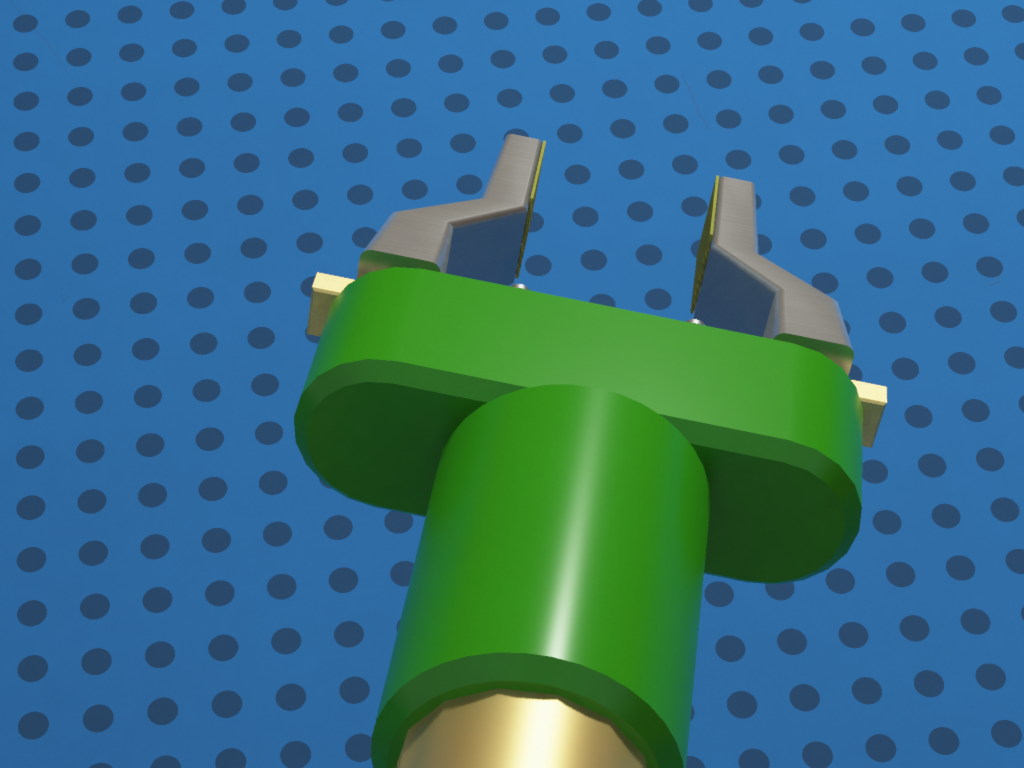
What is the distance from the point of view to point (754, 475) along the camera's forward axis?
1.342 ft

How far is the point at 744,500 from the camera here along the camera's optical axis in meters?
0.413

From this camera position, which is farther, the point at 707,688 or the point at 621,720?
the point at 707,688

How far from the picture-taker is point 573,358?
16.39 inches

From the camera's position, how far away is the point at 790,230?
0.857 m

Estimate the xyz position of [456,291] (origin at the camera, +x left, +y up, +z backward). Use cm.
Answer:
(1.0, 1.7, -42.7)

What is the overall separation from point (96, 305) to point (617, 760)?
0.526 metres

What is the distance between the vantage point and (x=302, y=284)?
2.757 feet

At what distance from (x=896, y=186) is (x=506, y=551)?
536 millimetres

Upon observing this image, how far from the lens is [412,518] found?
78.4 centimetres

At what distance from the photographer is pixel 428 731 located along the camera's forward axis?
0.346 m

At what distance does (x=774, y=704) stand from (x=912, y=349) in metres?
0.154

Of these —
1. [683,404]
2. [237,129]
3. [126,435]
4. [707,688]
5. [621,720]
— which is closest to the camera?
[621,720]

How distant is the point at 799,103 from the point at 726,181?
1.372 feet

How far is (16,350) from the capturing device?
32.36 inches

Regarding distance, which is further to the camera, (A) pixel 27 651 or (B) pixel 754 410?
(A) pixel 27 651

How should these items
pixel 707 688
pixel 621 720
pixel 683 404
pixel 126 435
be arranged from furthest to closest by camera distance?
pixel 126 435 → pixel 707 688 → pixel 683 404 → pixel 621 720

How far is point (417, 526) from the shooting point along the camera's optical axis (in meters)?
0.782

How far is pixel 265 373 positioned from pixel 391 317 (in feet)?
1.327

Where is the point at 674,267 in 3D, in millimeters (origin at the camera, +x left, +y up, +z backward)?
(-60, 43, -847)

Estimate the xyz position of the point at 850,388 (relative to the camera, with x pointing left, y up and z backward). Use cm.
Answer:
(-6.4, -0.1, -43.1)

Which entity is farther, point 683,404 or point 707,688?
point 707,688

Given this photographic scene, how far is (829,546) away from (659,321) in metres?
0.053
